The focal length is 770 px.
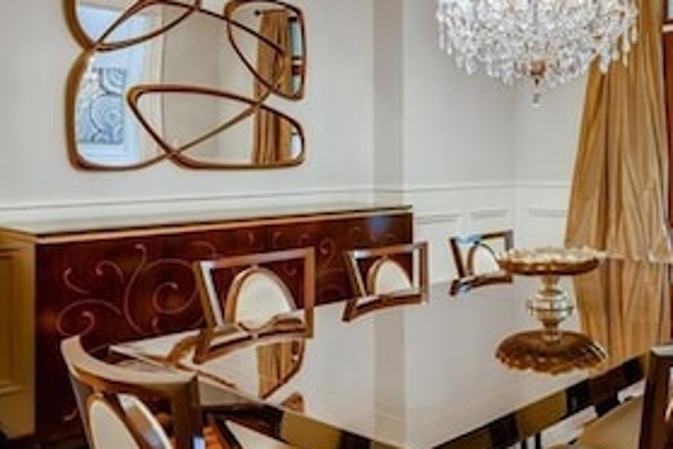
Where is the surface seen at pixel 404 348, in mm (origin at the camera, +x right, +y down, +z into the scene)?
(188, 328, 2084)

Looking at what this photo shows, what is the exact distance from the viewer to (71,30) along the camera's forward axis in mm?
3802

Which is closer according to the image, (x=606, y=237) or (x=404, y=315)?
(x=404, y=315)

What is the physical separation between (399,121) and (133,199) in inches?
64.6

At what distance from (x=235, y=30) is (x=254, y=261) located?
197 centimetres

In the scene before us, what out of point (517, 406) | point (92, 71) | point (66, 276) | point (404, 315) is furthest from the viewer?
point (92, 71)

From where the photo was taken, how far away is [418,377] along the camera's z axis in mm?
1811

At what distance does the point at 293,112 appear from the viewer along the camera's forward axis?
4.62 metres

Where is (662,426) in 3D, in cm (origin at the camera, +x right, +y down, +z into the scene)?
(62, 39, 140)

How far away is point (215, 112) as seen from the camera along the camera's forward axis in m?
4.29

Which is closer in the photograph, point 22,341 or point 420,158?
point 22,341

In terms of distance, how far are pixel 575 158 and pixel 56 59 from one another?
122 inches

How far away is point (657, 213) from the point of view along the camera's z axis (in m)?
4.50

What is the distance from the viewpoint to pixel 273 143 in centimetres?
452

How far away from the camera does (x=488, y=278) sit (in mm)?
3087

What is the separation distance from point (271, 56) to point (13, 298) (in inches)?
71.9

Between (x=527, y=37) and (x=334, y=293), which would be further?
(x=334, y=293)

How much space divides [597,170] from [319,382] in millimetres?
3434

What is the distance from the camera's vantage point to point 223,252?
11.9 feet

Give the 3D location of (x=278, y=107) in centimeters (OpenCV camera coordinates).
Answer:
(-31, -68, 455)

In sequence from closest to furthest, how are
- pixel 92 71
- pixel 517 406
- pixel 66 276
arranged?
1. pixel 517 406
2. pixel 66 276
3. pixel 92 71

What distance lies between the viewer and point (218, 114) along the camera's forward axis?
430 centimetres

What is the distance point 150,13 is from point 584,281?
2.51m
